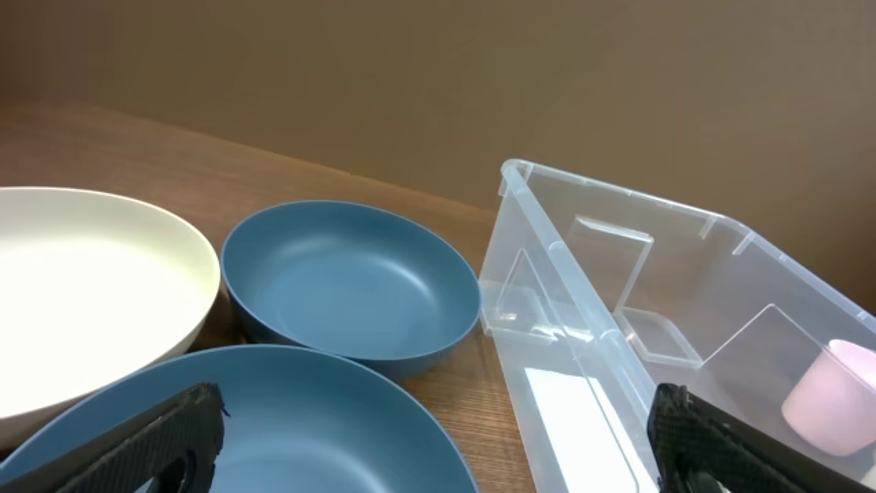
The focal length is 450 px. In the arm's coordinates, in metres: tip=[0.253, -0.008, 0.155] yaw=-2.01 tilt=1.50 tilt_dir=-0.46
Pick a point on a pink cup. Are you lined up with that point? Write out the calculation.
Pink cup: pixel (828, 408)
Spot straight below the gripper: below the image
Offset right in the image ≈ 0.321 m
Offset up in the image ≈ 0.151 m
Image right, in the arm's axes = (cos(yaw), sin(yaw)) = (cos(-2.01), sin(-2.01)) = (-0.425, -0.905)
Image up, in the arm's axes = (-sin(yaw), cos(yaw)) = (0.905, -0.425)
Move = offset right × image right + offset up × image up = 0.321 × (-0.425, -0.905) + 0.151 × (0.905, -0.425) = (0.000, -0.355) m
Goal = tip + move = (0.253, -0.008) + (0.000, -0.355) = (0.253, -0.363) m
Length of the move = √(0.000² + (-0.355)²) = 0.355 m
Lined up (within 0.02 m)? 0.355 ≥ 0.02, so no
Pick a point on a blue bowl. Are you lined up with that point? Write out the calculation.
Blue bowl: pixel (351, 285)
Spot straight below the gripper: below the image
Offset right in the image ≈ -0.031 m
Offset up in the image ≈ 0.257 m
Image right, in the arm's axes = (cos(yaw), sin(yaw)) = (cos(-2.01), sin(-2.01)) = (-0.425, -0.905)
Image up, in the arm's axes = (-sin(yaw), cos(yaw)) = (0.905, -0.425)
Move = offset right × image right + offset up × image up = -0.031 × (-0.425, -0.905) + 0.257 × (0.905, -0.425) = (0.246, -0.081) m
Goal = tip + move = (0.253, -0.008) + (0.246, -0.081) = (0.499, -0.089) m
Length of the move = √(0.246² + (-0.081)²) = 0.259 m
Lined up (within 0.02 m)? 0.259 ≥ 0.02, so no
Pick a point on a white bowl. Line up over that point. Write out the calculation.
White bowl: pixel (111, 266)
Spot straight below the gripper: below the image
Offset right in the image ≈ -0.206 m
Offset up in the image ≈ 0.214 m
Image right, in the arm's axes = (cos(yaw), sin(yaw)) = (cos(-2.01), sin(-2.01)) = (-0.425, -0.905)
Image up, in the arm's axes = (-sin(yaw), cos(yaw)) = (0.905, -0.425)
Move = offset right × image right + offset up × image up = -0.206 × (-0.425, -0.905) + 0.214 × (0.905, -0.425) = (0.281, 0.095) m
Goal = tip + move = (0.253, -0.008) + (0.281, 0.095) = (0.534, 0.087) m
Length of the move = √(0.281² + 0.095²) = 0.297 m
Lined up before the move (within 0.02 m)? 0.297 ≥ 0.02, so no
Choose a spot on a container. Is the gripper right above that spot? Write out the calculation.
Container: pixel (643, 295)
Spot straight below the gripper: below the image
Offset right in the image ≈ 0.263 m
Offset up in the image ≈ 0.313 m
Image right, in the arm's axes = (cos(yaw), sin(yaw)) = (cos(-2.01), sin(-2.01)) = (-0.425, -0.905)
Image up, in the arm's axes = (-sin(yaw), cos(yaw)) = (0.905, -0.425)
Move = offset right × image right + offset up × image up = 0.263 × (-0.425, -0.905) + 0.313 × (0.905, -0.425) = (0.171, -0.371) m
Goal = tip + move = (0.253, -0.008) + (0.171, -0.371) = (0.424, -0.379) m
Length of the move = √(0.171² + (-0.371)²) = 0.409 m
Lined up (within 0.02 m)? 0.409 ≥ 0.02, so no
